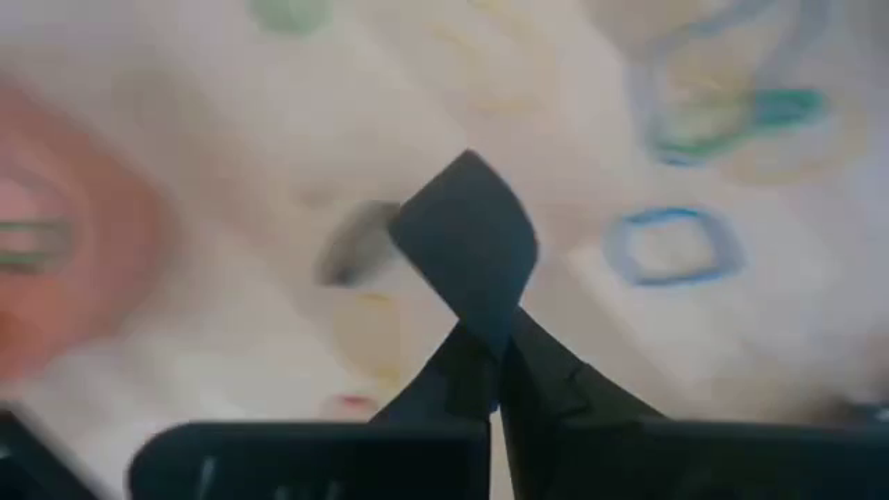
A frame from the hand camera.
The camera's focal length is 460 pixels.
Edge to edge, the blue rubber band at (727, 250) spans 1.7 inches.
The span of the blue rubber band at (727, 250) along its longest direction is 2.9 inches.
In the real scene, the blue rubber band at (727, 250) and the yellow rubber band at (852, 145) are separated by 3.3 inches, point to point.
